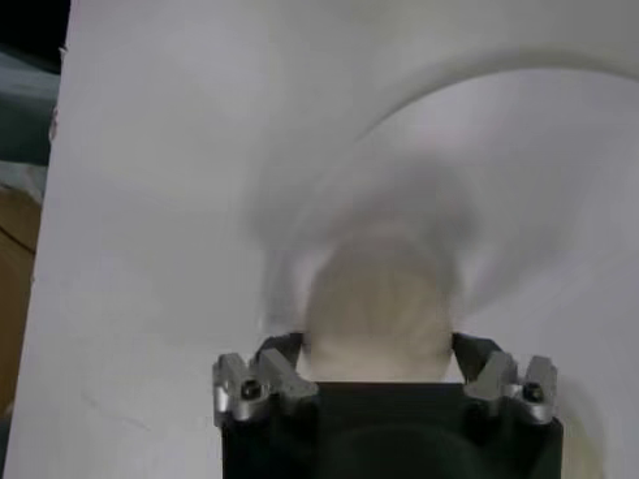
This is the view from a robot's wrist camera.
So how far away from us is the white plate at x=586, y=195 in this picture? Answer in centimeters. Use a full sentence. From the viewpoint of this photo, the white plate at x=586, y=195 is 23.4 cm away.
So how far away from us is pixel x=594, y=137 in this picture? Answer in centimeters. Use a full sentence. From the viewpoint of this photo, pixel x=594, y=137 is 22.8 cm away.
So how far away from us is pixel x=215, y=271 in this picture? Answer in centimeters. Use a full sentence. From the viewpoint of this photo, pixel x=215, y=271 is 26.0 cm away.
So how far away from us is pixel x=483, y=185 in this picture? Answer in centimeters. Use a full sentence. From the viewpoint of this photo, pixel x=483, y=185 is 23.8 cm away.
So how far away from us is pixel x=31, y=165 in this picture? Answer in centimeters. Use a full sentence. From the viewpoint of this photo, pixel x=31, y=165 is 81.9 cm away.
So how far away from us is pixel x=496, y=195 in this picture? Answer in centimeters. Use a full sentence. From the viewpoint of this photo, pixel x=496, y=195 is 23.8 cm away.
